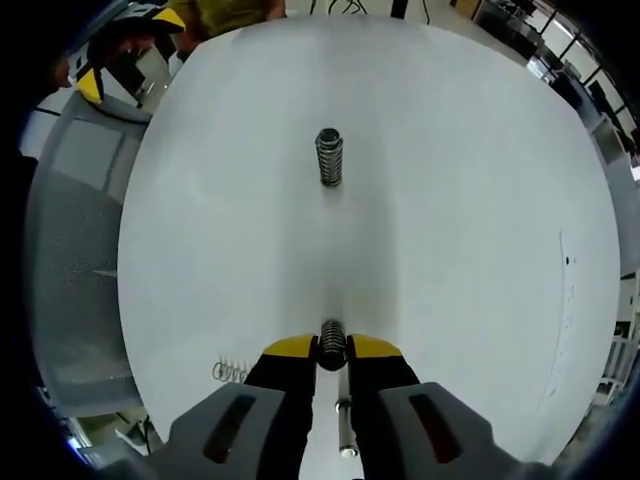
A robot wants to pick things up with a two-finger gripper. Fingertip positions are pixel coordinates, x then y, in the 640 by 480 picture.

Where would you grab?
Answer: [[301, 163], [356, 161]]

